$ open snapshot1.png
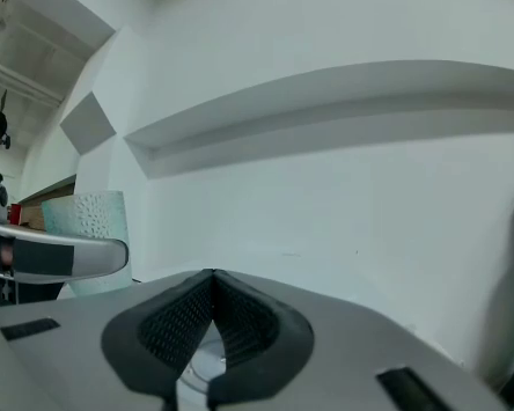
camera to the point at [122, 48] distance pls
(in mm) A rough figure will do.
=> 445
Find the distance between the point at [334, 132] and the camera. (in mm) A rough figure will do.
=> 479
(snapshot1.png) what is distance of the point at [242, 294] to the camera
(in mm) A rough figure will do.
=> 86
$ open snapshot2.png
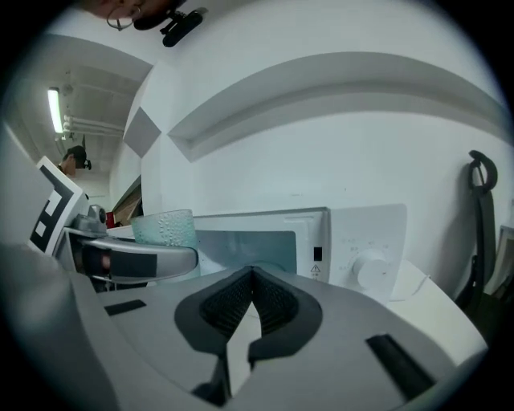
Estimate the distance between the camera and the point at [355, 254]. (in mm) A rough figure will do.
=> 109
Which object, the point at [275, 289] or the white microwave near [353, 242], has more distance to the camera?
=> white microwave near [353, 242]
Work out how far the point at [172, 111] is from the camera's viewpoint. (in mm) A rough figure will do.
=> 484
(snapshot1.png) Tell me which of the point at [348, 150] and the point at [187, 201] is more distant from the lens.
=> point at [187, 201]
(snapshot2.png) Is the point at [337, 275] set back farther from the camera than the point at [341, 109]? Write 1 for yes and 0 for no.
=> 0
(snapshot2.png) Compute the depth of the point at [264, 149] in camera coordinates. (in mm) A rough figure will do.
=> 464
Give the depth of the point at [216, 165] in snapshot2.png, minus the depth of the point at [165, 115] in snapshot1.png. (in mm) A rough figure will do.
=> 115
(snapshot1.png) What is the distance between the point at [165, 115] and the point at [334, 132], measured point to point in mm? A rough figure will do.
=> 525
